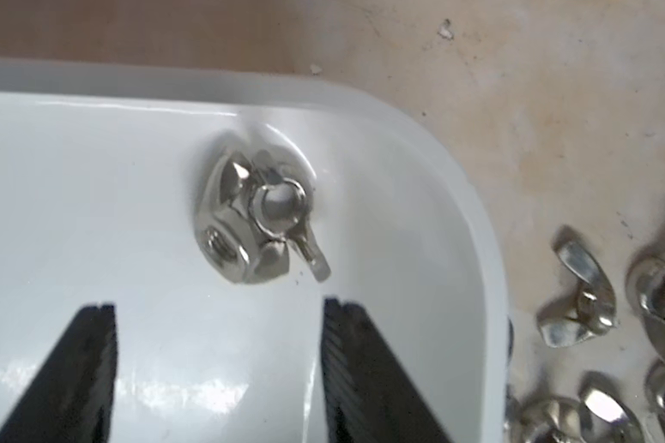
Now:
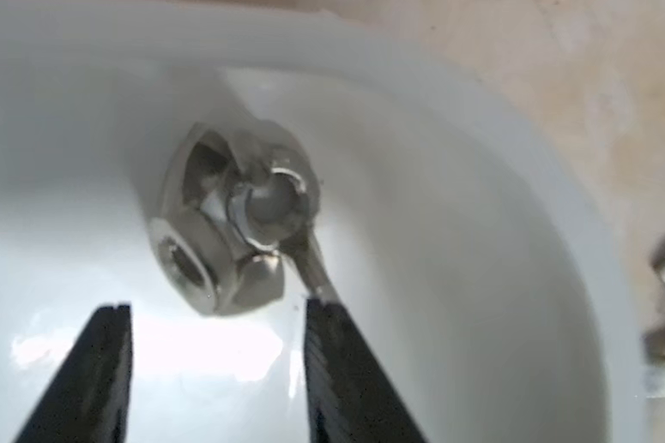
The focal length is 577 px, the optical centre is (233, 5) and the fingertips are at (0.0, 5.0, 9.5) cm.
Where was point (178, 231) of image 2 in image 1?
[218, 221]
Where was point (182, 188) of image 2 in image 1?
[218, 193]
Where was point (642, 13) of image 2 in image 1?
[536, 64]
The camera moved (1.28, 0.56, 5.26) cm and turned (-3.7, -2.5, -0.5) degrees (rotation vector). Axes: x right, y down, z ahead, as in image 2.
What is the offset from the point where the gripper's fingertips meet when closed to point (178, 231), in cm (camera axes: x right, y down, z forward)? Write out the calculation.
Match in image 1: (218, 221)
Lens distortion: small
Corrected for the turn = (218, 221) rotated by (3.7, 2.5, 0.5) degrees = (242, 179)
Shift in x = 242 - 178 = 64 px
Pixels from centre = 242 - 233 = 9 px
Depth = (focal length × move right - pixels from centre × move ahead) / shift = (577 × 1.28 - 9 × 5.26) / 64 = (738.56 - 47.34) / 64 = 691.22 / 64 = 10.8 cm
Right of the camera ≈ -1.0 cm
Down from the camera ≈ 4.0 cm
Offset = (right, down, depth) - fingertips = (-1.0, 4.0, 10.8) - (0.0, 5.0, 9.5) = (-1.0, -1.0, 1.3) cm
Would closing now pinch that exact spot? no
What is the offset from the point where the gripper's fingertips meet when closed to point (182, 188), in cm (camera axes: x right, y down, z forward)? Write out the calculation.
Match in image 1: (218, 193)
Lens distortion: small
Corrected for the turn = (218, 193) rotated by (3.7, 2.5, 0.5) degrees = (242, 153)
Shift in x = 242 - 182 = 60 px
Pixels from centre = 242 - 233 = 9 px
Depth = (focal length × move right - pixels from centre × move ahead) / shift = (577 × 1.28 - 9 × 5.26) / 60 = (738.56 - 47.34) / 60 = 691.22 / 60 = 11.5 cm
Right of the camera ≈ -1.0 cm
Down from the camera ≈ 3.4 cm
Offset = (right, down, depth) - fingertips = (-1.0, 3.4, 11.5) - (0.0, 5.0, 9.5) = (-1.0, -1.6, 2.0) cm
Would closing now pinch that exact spot? no
